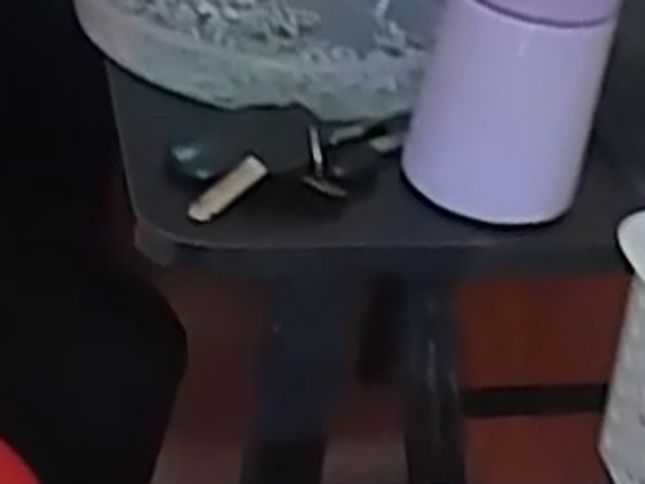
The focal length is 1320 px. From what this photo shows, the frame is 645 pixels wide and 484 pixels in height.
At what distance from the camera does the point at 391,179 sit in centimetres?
58.3

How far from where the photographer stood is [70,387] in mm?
958

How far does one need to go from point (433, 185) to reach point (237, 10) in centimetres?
17.5

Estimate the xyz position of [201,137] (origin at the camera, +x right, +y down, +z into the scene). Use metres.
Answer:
(-0.053, -0.045, 0.572)

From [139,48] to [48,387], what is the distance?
0.412m

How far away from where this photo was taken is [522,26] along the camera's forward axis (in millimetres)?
517

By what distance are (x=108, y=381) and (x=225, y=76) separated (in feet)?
1.345

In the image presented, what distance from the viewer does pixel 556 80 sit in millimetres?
534

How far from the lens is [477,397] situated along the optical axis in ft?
2.278

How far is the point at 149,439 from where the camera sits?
981mm

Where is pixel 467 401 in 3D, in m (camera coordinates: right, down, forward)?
(0.075, 0.083, 0.692)

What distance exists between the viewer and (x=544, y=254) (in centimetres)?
55.5

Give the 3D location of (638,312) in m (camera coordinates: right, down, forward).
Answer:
(0.127, 0.028, 0.540)

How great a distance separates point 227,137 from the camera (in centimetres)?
56.7

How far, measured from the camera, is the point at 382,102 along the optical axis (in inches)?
25.37
